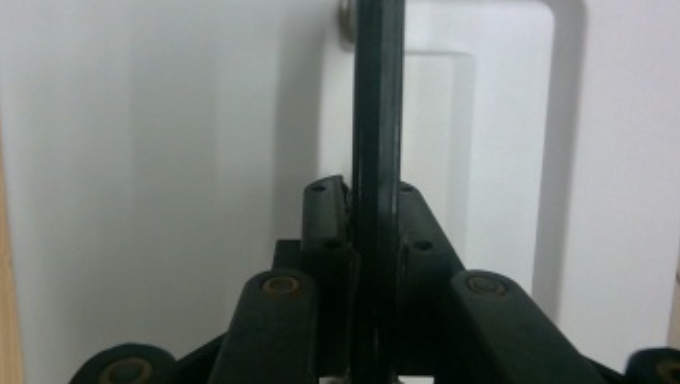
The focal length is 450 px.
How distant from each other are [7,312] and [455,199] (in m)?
0.317

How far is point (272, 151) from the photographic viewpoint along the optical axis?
0.543ft

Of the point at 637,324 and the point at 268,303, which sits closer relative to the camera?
the point at 268,303

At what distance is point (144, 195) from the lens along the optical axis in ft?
0.531

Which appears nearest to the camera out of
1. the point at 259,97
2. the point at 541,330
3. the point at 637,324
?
the point at 541,330

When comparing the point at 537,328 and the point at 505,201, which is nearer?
the point at 537,328

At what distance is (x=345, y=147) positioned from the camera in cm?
16.8

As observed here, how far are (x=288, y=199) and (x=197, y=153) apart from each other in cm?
3.7

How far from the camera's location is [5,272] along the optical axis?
299 mm

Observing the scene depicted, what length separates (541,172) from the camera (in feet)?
0.584

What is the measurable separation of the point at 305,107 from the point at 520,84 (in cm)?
8.1

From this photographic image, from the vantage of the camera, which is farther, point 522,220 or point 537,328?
point 522,220

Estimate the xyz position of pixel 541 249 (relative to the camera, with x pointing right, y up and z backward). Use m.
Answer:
(0.078, -0.022, -0.180)

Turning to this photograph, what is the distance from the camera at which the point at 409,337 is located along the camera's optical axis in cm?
8.0

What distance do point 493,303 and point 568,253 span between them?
12.6 centimetres

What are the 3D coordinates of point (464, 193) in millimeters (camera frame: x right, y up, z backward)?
(47, 0, -175)

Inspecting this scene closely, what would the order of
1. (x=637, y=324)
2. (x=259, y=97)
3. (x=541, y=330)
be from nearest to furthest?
(x=541, y=330) → (x=259, y=97) → (x=637, y=324)

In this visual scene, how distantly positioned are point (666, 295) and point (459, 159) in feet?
0.325

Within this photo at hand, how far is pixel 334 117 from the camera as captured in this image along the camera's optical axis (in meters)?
0.167

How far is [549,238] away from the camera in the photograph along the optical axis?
0.179 meters

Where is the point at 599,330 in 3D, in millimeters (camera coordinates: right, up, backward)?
(102, -55, -183)

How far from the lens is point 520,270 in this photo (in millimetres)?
181

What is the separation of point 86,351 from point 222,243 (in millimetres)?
66
